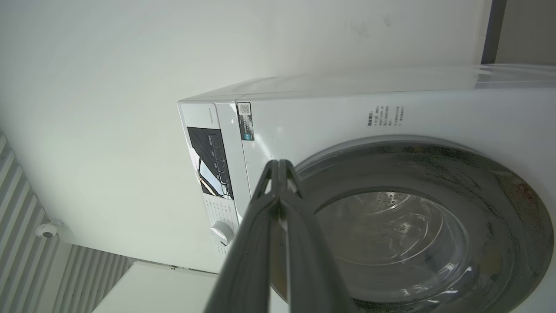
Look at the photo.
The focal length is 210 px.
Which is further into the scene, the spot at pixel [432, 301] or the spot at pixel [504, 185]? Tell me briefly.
The more distant is the spot at pixel [432, 301].
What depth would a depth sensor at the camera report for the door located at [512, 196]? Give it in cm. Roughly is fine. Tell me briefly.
Maybe 28 cm.
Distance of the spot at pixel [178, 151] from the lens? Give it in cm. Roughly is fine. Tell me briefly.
Approximately 108 cm.
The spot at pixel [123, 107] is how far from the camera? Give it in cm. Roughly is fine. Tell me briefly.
109 cm.
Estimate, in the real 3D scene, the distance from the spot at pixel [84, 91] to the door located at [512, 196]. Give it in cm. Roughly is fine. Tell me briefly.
Close to 162 cm.
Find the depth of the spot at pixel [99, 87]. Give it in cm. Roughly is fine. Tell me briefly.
Somewhere near 107 cm.
